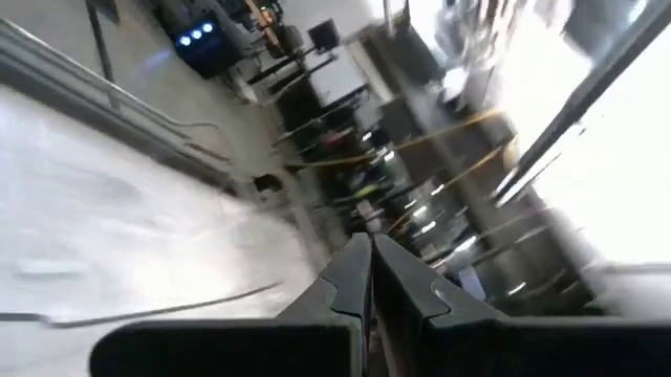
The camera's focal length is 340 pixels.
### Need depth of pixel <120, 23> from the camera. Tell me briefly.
Estimated at 2.50 metres.

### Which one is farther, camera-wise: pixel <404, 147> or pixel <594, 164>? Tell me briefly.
Pixel <404, 147>, it's more distant.

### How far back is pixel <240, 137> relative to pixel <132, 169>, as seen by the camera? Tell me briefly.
3.48 metres farther.

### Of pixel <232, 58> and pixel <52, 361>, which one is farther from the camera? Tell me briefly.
Pixel <232, 58>, I'd say.

